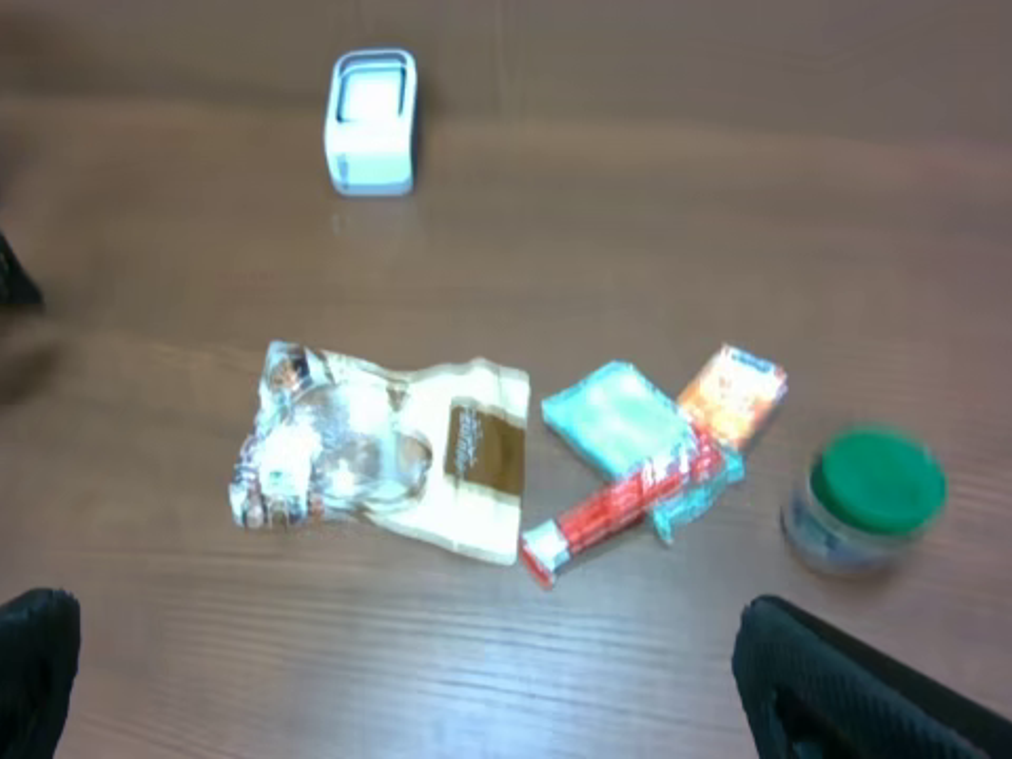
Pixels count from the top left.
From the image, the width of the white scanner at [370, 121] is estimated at 93 millimeters.
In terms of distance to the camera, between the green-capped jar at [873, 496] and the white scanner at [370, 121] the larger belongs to the white scanner.
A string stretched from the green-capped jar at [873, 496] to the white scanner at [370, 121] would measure 545 millimeters.
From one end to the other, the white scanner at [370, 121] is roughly 150 millimeters.
